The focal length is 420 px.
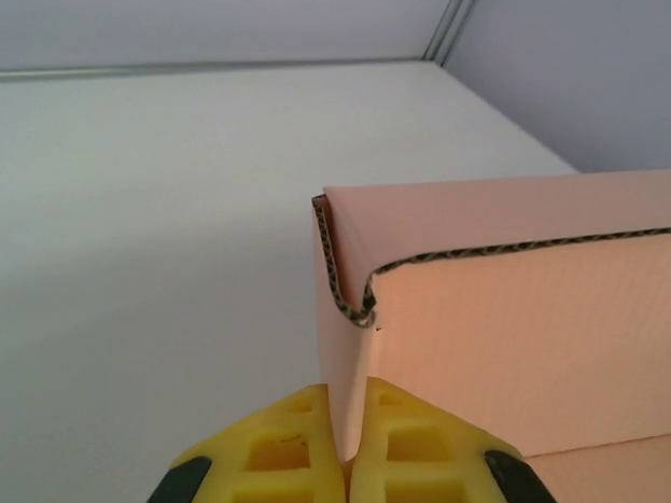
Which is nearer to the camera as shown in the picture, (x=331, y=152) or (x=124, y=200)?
(x=124, y=200)

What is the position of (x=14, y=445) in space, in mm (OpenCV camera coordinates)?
(-136, 82, 176)

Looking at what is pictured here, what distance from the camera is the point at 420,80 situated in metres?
0.624

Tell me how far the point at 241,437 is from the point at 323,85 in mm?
493

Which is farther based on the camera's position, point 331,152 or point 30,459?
point 331,152

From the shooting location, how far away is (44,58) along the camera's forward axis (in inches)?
14.47

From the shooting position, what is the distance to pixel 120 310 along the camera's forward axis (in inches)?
9.14

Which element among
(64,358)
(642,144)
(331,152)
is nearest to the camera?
(64,358)

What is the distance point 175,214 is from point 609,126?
0.574 m

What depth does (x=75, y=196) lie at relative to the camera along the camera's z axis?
0.275 meters

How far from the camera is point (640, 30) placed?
52.0 centimetres

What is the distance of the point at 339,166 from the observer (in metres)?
0.399

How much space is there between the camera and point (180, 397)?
0.692ft

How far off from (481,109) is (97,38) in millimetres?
499

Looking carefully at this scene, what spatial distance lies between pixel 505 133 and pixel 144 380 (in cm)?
55.7

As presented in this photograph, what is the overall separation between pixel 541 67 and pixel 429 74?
0.160m

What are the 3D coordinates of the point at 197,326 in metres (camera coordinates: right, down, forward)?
(-0.079, 0.043, 0.240)

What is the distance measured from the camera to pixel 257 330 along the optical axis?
251 mm

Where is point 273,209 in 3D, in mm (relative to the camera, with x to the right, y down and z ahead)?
(-48, -32, 327)

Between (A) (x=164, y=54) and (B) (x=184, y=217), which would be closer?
(B) (x=184, y=217)

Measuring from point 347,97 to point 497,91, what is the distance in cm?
29.7

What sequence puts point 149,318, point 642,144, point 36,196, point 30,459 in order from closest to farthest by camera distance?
1. point 30,459
2. point 149,318
3. point 36,196
4. point 642,144

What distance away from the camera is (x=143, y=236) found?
271 millimetres
